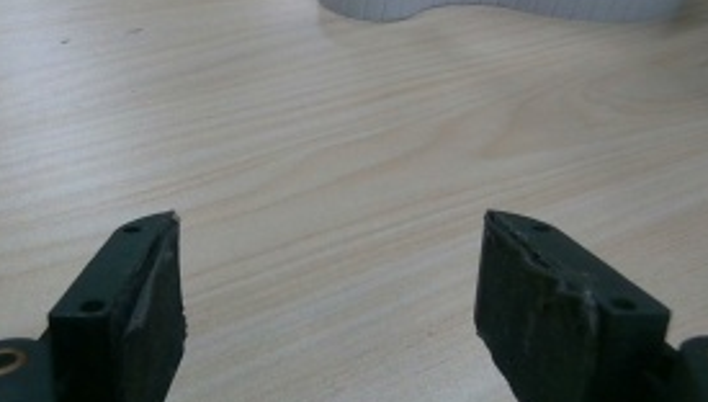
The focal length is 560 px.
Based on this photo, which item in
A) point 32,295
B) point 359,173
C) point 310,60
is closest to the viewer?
point 32,295

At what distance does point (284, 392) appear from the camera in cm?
13.3

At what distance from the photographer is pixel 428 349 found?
14.9 centimetres

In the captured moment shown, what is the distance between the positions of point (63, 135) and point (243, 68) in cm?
8.6

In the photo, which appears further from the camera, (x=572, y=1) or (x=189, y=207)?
(x=572, y=1)

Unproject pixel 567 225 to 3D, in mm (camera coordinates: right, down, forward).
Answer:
(70, 8, 195)

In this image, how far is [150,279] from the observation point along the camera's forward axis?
0.080 meters

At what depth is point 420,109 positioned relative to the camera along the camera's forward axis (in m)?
0.241

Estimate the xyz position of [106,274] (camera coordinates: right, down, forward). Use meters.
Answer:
(-0.034, 0.010, 0.074)

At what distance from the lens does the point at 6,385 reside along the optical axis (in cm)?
5.7

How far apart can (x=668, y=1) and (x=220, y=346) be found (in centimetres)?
33.3

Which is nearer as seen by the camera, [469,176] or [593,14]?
[469,176]

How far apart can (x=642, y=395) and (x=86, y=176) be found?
0.170m

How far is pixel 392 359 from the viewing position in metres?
0.145

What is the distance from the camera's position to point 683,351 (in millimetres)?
69

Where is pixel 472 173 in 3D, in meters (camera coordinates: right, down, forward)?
(0.042, -0.010, 0.211)

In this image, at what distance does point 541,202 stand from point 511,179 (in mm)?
14

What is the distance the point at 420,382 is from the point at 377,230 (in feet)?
0.179

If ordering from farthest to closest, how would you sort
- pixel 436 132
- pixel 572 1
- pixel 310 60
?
pixel 572 1 > pixel 310 60 > pixel 436 132

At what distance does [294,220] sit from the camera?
0.589 feet

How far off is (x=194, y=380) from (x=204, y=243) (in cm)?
4.7

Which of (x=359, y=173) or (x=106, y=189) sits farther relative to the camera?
(x=359, y=173)

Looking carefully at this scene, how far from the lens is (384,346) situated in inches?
5.82
